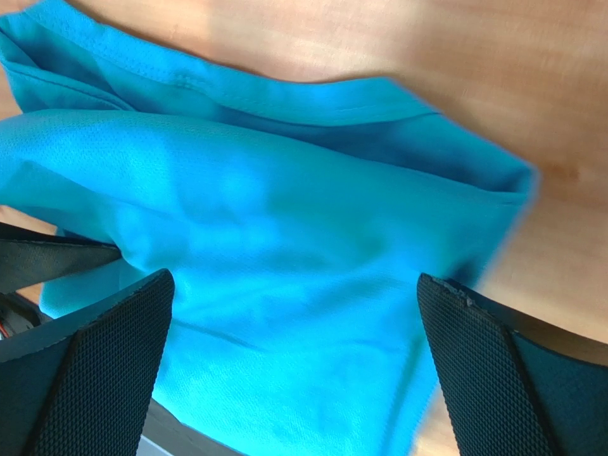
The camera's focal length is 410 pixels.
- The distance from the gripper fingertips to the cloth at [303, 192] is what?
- Distance from the fingertips to the cloth at [303, 192]: 30 mm.
